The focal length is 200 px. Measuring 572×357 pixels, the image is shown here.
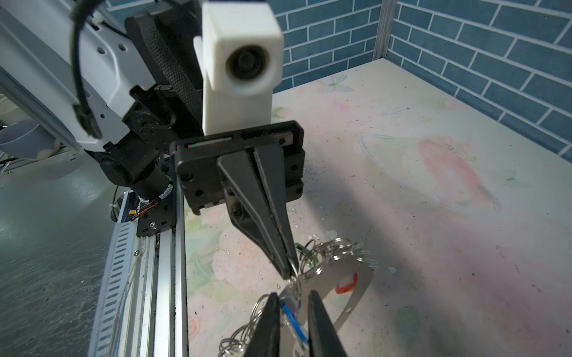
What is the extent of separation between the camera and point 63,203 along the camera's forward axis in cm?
46.1

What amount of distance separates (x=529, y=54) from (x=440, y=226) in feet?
1.272

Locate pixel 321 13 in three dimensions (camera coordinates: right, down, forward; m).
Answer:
(0.091, -0.481, 0.598)

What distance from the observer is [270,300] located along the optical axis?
82mm

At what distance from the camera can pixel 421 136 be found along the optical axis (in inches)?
17.83

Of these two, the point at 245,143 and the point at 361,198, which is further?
the point at 361,198

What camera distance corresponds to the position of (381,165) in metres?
0.417

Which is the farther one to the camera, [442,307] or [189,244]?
[189,244]

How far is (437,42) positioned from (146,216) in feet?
2.704

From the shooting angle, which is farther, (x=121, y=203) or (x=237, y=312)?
(x=121, y=203)

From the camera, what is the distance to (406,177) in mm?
393

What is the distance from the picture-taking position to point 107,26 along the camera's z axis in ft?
0.572

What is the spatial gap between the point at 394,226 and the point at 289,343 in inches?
10.75

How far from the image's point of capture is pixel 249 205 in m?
0.115

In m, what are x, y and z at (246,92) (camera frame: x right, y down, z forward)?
(-0.020, -0.040, 0.092)

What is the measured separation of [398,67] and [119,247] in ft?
2.827

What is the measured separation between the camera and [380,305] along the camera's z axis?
27.3 centimetres

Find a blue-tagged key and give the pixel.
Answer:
[292,318]
